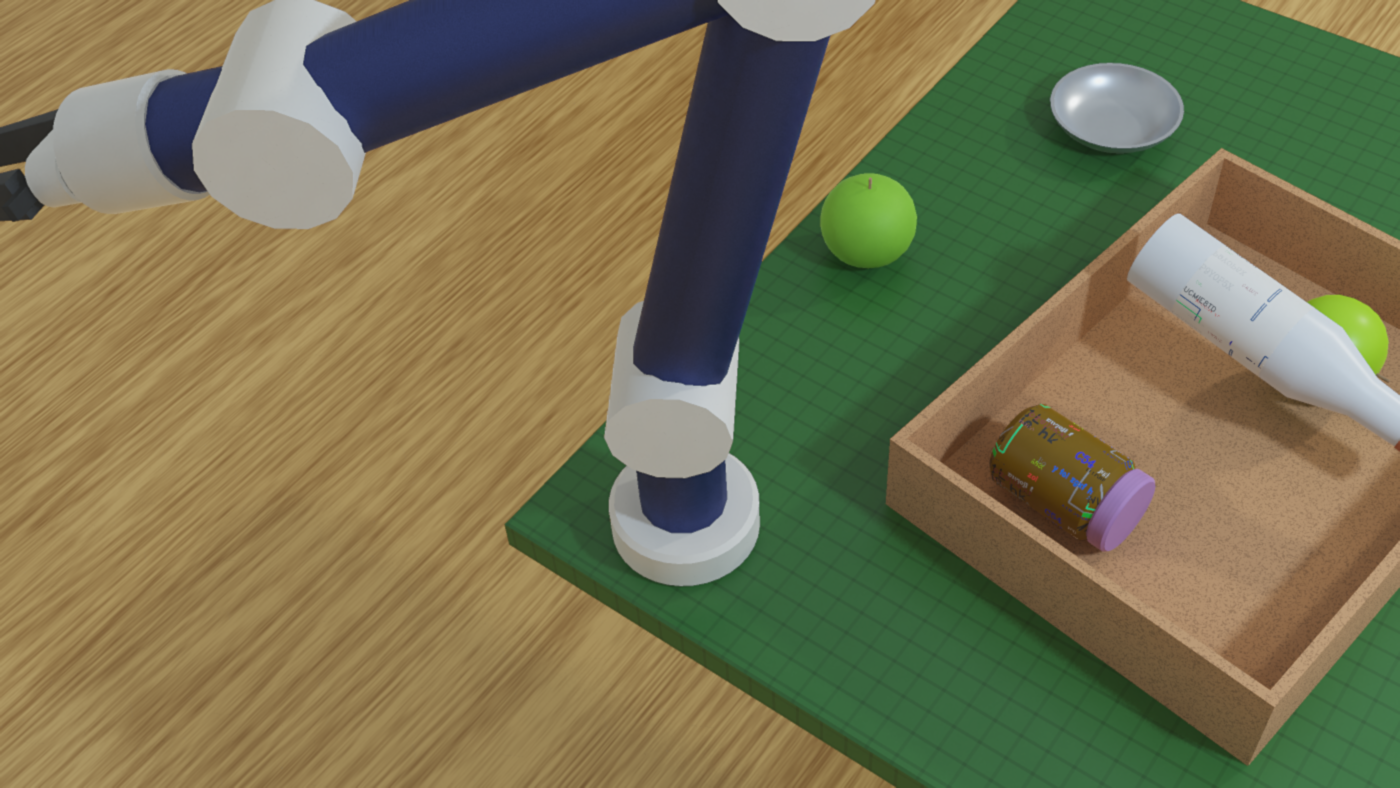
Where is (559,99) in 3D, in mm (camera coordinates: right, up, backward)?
(-220, 462, -2552)

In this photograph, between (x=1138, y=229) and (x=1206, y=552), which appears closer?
(x=1206, y=552)

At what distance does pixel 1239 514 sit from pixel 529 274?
134.1 cm

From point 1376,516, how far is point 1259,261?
253 millimetres

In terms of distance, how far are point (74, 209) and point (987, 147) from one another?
61.91 inches

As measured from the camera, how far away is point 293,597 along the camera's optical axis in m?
1.972

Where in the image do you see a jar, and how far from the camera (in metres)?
(1071, 477), 1.100 metres

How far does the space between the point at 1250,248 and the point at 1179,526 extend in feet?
0.957

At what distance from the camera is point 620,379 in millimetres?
1020

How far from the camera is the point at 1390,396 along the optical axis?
1099mm

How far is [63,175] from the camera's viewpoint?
862mm

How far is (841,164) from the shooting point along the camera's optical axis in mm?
2425

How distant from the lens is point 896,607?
111.4cm

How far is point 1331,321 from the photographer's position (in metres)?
1.121

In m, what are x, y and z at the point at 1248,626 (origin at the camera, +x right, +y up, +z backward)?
(0.367, -0.156, -1.088)

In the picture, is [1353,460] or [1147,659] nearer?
[1147,659]

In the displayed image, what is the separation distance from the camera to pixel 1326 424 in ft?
3.920

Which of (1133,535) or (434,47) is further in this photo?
(1133,535)
